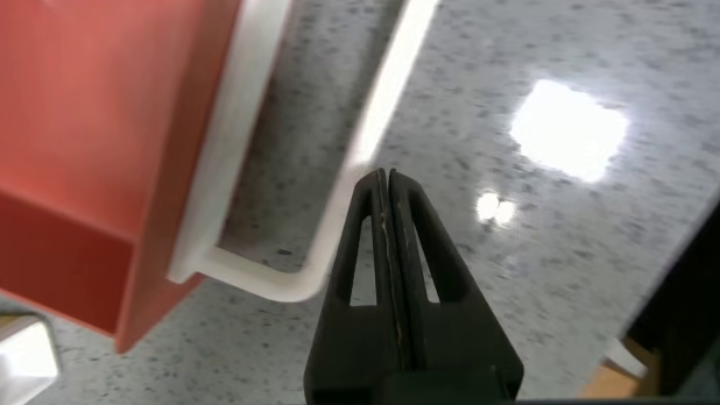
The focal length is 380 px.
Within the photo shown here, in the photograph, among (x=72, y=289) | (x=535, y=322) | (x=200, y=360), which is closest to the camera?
(x=72, y=289)

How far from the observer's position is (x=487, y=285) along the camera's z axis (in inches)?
6.79

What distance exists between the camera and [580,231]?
0.162 metres

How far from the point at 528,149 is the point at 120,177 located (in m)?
0.176

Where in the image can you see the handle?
(386, 98)

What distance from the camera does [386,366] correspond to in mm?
65

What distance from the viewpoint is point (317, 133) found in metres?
0.166

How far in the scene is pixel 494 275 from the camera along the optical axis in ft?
0.561

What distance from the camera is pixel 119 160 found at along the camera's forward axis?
6.38 inches

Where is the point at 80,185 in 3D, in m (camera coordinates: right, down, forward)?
(-0.126, -0.008, 0.167)

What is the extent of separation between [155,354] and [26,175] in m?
0.109

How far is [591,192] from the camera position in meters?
0.158

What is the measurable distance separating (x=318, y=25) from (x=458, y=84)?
0.063 metres

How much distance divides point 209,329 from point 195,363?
23mm

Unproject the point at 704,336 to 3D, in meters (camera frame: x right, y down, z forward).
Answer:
(0.208, 0.081, 0.228)

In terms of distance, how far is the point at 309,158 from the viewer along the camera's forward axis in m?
0.168

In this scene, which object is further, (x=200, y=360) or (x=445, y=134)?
(x=200, y=360)

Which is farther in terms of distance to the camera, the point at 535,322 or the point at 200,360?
the point at 200,360
